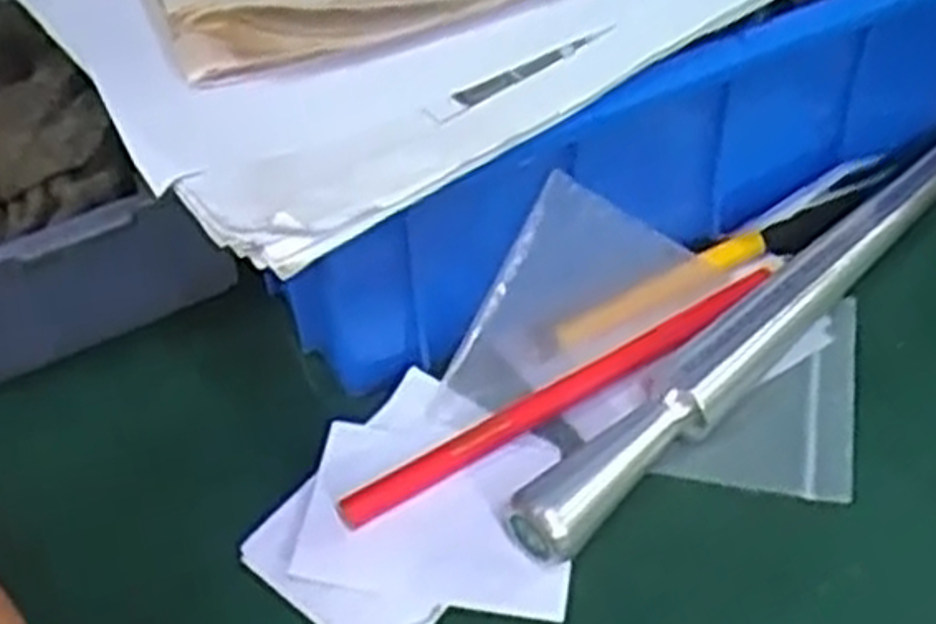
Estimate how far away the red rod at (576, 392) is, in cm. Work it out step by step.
Edge pixels: (342, 517), (768, 277)
Actual size ≈ 14.4 cm
Size in the image = sqrt((768 - 342)^2 + (517 - 277)^2) = 489 px
Focal length ≈ 1170 px
Depth = focal length * actual size / size in the image = 1170 * 14.4 / 489 = 34.5 cm
